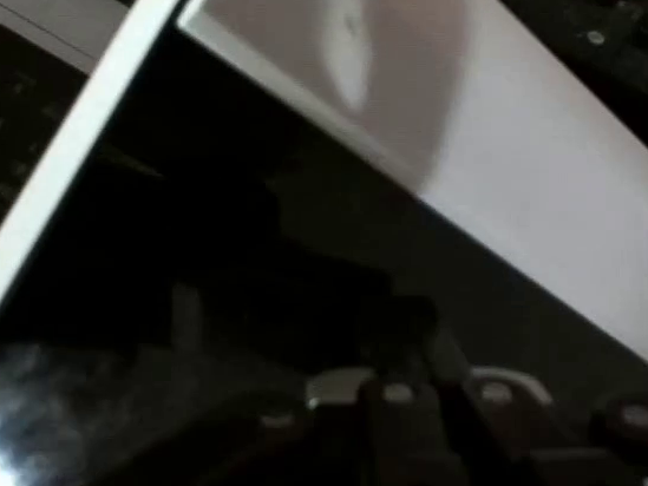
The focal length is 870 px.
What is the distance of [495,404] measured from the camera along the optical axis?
0.13 meters

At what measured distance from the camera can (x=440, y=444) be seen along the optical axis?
111 mm

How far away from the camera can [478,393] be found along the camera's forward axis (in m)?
0.13

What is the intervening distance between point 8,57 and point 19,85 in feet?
0.05

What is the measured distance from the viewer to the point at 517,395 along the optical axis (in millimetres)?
130

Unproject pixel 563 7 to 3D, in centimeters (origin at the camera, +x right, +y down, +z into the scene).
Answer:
(10.7, -10.6, 40.7)

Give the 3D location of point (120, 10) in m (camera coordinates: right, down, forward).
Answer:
(-0.101, -0.116, 0.424)

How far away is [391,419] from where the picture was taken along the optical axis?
0.12m

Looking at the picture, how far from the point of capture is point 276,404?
12.1 cm

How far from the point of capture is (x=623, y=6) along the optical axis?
1.255 ft

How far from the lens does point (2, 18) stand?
427mm

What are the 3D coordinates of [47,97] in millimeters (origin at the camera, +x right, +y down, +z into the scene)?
(-138, -73, 423)

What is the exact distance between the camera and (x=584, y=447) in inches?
4.41
